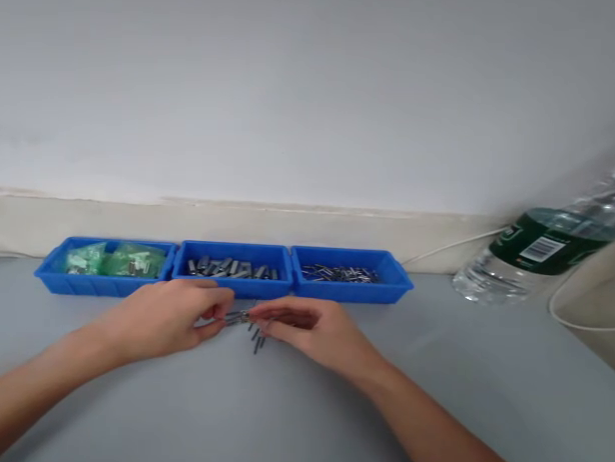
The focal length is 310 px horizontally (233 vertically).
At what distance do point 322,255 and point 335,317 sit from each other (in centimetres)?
17.8

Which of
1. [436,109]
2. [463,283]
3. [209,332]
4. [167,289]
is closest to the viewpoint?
[167,289]

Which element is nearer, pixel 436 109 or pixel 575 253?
pixel 575 253

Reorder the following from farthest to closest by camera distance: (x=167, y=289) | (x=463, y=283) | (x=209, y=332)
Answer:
(x=463, y=283), (x=209, y=332), (x=167, y=289)

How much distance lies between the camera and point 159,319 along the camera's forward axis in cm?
21.4

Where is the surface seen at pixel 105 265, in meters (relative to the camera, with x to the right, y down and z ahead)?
(-0.240, 0.051, 0.336)

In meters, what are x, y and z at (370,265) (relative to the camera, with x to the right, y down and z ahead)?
(0.091, 0.069, 0.490)

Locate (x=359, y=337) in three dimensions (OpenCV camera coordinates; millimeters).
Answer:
(49, 130, 291)

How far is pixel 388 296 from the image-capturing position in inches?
16.73

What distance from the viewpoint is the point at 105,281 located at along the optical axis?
1.078 ft

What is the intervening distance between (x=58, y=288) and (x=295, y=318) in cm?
28.7

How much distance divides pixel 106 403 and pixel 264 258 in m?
0.286

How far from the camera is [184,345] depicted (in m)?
0.232

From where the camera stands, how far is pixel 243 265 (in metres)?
0.432

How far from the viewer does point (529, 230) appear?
1.396 feet

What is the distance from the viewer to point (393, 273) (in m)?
0.457

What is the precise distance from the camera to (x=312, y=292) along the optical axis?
418 millimetres

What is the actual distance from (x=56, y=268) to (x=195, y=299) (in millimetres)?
228

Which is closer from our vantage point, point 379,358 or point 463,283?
point 379,358

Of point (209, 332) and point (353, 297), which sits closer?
point (209, 332)

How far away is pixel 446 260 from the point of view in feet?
1.711

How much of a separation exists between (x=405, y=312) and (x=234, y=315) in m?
0.250

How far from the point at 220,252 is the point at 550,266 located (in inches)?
15.61
